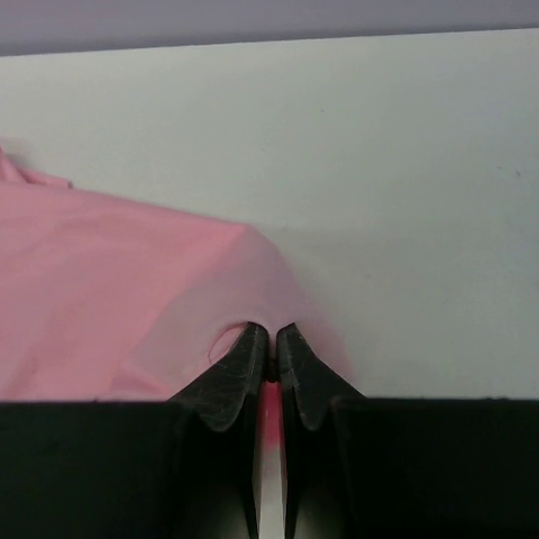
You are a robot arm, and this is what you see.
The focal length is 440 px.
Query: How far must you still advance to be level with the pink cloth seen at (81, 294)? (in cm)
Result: Around 15.1 cm to go.
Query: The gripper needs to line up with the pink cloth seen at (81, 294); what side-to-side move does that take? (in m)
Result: Roughly 0.166 m left for the pink cloth seen at (81, 294).
